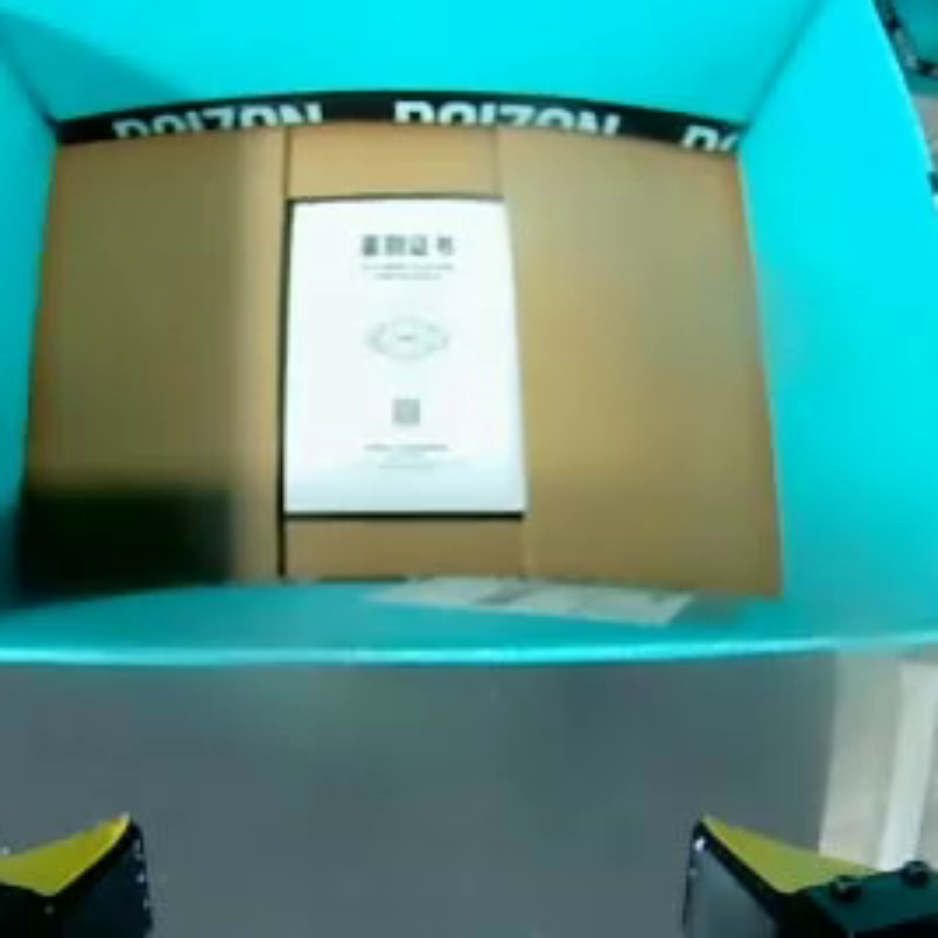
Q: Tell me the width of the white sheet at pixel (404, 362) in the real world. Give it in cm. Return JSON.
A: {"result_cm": 11.1}
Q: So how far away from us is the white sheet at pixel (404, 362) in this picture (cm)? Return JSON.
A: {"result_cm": 34.7}
